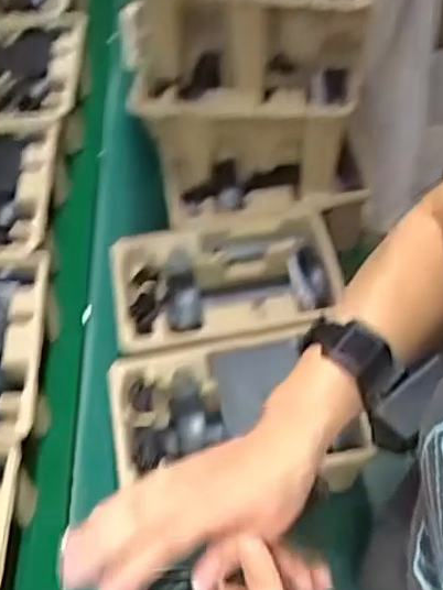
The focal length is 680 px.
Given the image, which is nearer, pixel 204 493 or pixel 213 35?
pixel 204 493

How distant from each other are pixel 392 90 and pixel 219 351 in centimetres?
106.5

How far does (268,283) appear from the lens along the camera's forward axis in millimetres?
747

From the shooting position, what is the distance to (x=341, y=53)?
69.1cm

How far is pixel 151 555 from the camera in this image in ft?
1.230

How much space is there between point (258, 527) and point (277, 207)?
439 mm

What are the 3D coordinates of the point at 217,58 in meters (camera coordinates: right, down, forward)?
(-0.005, -0.257, 0.771)

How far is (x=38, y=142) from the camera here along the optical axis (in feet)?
2.890

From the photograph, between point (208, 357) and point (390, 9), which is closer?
point (208, 357)

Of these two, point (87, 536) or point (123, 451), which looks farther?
point (123, 451)

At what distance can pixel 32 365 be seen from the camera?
0.683 meters

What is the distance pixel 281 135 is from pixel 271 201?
7.2 cm

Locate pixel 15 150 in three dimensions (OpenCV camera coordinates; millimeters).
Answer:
(-265, -184, 887)

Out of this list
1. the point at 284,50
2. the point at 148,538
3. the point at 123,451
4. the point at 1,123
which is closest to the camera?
the point at 148,538

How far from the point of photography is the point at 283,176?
78.7cm

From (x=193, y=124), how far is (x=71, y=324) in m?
0.282

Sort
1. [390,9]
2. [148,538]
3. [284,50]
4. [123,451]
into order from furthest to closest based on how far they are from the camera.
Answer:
[390,9], [284,50], [123,451], [148,538]

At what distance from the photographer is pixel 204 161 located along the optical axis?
2.652ft

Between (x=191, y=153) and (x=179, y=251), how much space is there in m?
0.122

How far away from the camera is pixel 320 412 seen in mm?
424

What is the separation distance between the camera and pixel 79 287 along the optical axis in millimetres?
842

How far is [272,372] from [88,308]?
28.1 cm

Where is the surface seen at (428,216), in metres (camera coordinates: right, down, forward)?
(0.135, -0.050, 0.454)
